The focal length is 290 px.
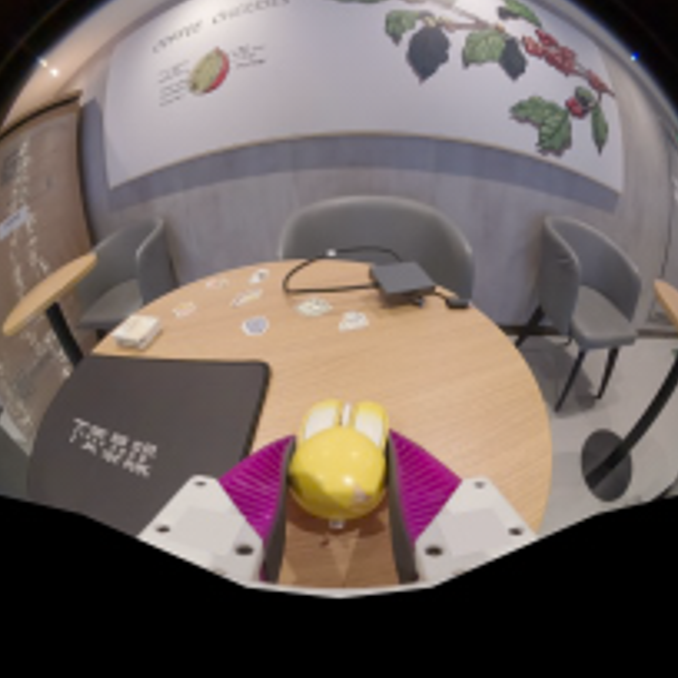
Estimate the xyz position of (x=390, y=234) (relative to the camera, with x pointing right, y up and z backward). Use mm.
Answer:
(197, 400, -1052)

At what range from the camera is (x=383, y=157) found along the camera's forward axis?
1065mm

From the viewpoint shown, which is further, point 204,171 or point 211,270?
point 211,270

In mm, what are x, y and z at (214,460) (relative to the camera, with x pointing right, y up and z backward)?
(-93, -91, -189)

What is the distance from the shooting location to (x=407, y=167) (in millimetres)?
1084

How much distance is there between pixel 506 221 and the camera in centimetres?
116.1

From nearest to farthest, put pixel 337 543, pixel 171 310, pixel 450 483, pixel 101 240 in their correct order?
pixel 450 483
pixel 337 543
pixel 171 310
pixel 101 240

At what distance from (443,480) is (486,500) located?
2.3 centimetres

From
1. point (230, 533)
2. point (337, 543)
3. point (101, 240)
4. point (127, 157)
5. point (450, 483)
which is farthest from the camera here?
point (101, 240)

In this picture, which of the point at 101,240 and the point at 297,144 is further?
the point at 101,240

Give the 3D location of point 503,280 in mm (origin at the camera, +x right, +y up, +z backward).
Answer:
(892, 313, -1376)

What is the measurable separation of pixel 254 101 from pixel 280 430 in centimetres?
132.6

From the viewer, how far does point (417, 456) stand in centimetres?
12.8

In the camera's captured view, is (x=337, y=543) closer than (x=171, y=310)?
Yes

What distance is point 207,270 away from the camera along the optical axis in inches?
59.24

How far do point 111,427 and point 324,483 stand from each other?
22.8 cm

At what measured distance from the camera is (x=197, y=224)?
1327 mm

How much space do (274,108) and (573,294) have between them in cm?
144.5

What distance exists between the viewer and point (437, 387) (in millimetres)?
249

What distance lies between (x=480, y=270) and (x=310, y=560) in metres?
1.513

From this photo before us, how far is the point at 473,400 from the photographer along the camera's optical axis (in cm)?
23.2

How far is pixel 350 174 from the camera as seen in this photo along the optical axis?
1.132m

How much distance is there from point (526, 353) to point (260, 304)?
161.3 cm
